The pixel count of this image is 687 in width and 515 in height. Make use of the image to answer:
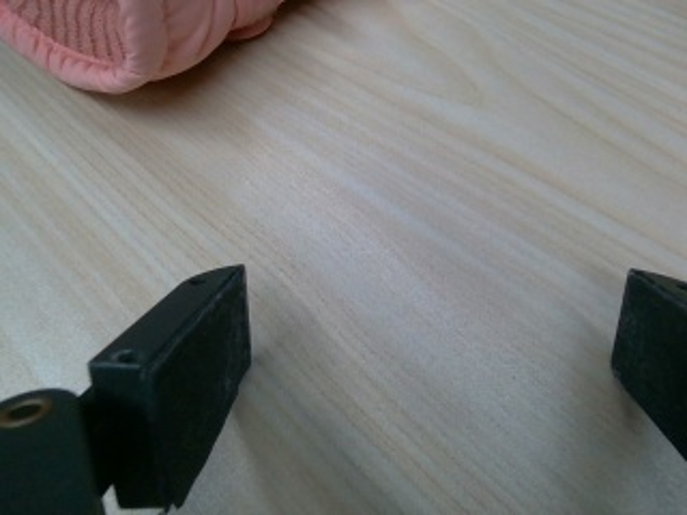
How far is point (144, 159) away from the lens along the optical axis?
0.438 feet

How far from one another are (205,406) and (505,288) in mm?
70

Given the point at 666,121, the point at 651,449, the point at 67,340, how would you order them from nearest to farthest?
the point at 651,449 < the point at 67,340 < the point at 666,121

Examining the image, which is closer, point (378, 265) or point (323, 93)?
point (378, 265)

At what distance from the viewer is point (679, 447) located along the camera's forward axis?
0.221 feet

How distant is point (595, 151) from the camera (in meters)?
0.126

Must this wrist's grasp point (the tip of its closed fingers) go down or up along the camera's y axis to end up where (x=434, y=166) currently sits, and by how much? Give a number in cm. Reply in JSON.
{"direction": "up", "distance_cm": 3.1}

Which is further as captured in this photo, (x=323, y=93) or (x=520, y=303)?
(x=323, y=93)

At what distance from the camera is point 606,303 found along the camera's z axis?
103 mm

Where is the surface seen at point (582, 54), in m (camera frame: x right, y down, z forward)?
(0.078, -0.066, 0.145)

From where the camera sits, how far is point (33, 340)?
0.110 m

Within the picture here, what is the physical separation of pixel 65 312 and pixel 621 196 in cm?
14.0

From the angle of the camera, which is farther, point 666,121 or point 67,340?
point 666,121

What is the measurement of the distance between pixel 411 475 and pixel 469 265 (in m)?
0.049

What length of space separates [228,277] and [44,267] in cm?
6.4

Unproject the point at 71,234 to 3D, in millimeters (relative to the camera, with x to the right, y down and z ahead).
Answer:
(-68, -6, 123)

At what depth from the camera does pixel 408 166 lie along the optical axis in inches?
4.99

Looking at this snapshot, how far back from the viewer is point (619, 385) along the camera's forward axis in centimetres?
9.4

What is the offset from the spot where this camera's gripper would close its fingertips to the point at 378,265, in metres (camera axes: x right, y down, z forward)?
(-0.010, -0.005, 0.001)

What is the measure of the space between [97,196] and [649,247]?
143mm

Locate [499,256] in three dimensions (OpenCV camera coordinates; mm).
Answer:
(38, 0, 112)

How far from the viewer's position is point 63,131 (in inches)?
5.56

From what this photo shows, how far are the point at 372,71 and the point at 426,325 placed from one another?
8.5 cm

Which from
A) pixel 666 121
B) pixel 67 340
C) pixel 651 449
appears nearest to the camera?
pixel 651 449

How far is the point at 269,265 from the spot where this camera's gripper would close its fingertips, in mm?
37

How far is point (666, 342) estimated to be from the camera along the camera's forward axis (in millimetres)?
70

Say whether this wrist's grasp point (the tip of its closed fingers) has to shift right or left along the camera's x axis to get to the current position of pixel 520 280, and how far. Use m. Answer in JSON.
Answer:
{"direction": "right", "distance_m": 0.023}
